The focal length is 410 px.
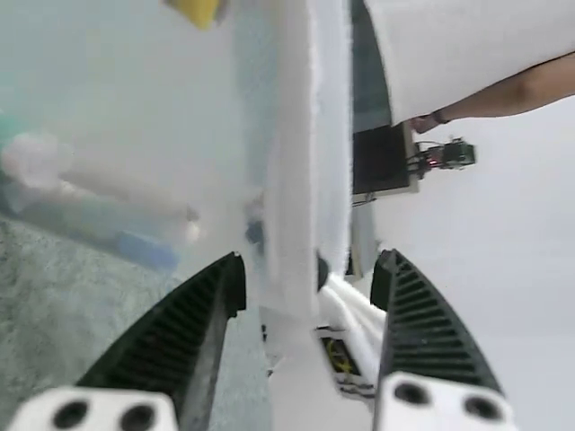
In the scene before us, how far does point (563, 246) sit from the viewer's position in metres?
1.599

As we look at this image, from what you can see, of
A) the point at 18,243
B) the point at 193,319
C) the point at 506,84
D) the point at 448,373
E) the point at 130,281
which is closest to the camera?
the point at 448,373

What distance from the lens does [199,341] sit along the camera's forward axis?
0.094m

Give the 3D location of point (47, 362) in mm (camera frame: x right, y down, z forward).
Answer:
(-147, 95, 256)

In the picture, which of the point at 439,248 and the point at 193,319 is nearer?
the point at 193,319

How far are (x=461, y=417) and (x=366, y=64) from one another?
75.0 cm

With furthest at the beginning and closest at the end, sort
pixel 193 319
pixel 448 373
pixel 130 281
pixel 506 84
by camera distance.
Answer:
1. pixel 506 84
2. pixel 130 281
3. pixel 193 319
4. pixel 448 373

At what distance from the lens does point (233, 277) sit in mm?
120

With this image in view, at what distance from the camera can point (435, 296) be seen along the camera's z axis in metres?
0.098

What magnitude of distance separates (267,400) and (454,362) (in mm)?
546

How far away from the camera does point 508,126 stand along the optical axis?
1.725 meters

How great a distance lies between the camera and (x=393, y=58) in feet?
2.370

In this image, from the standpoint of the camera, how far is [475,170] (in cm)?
174.1

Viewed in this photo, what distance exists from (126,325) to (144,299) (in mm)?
30

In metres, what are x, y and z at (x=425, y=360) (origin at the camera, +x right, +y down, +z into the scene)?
(0.028, 0.029, 0.080)

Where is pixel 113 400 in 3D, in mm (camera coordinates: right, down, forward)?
(-30, 34, 74)

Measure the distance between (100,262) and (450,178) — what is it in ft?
5.590

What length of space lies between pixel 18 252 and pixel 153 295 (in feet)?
0.438

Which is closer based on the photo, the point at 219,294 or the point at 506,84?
the point at 219,294

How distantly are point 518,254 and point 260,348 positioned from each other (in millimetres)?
1448

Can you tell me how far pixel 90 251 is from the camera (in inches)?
11.81

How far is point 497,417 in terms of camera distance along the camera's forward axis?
6.6 cm

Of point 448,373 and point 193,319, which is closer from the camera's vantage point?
point 448,373
